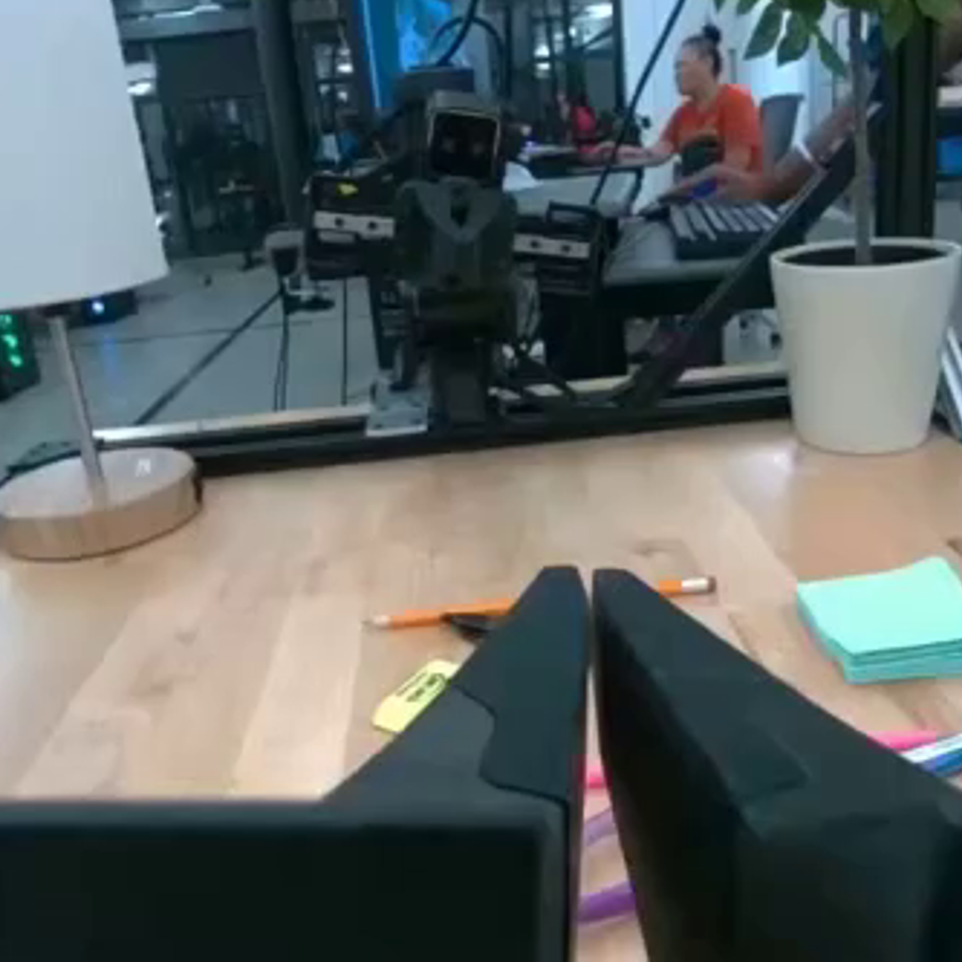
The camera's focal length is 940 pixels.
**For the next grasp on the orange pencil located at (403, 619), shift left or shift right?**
Hmm, left.

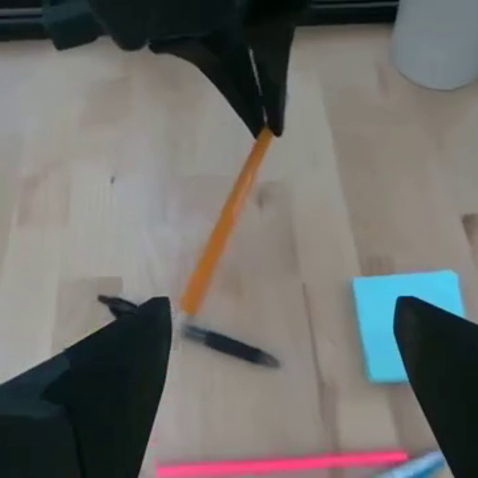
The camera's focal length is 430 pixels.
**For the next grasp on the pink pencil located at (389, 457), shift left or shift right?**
Hmm, right.

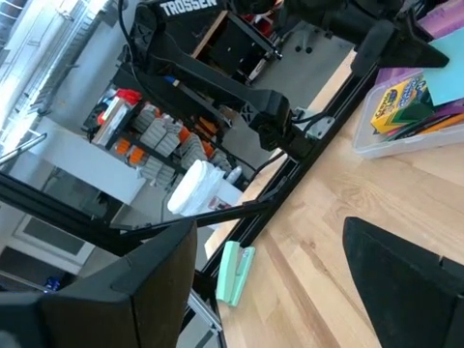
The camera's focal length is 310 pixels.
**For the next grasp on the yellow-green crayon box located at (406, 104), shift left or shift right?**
Hmm, right.

